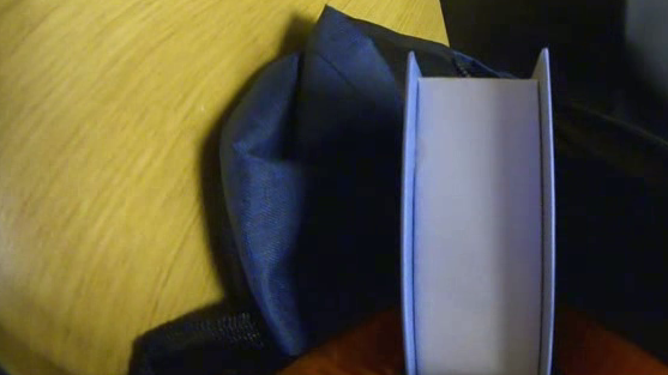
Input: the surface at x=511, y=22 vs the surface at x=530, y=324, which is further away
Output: surface at x=511, y=22
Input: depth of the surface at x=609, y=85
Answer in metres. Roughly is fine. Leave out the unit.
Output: 0.28
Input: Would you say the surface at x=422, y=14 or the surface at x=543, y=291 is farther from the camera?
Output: surface at x=422, y=14
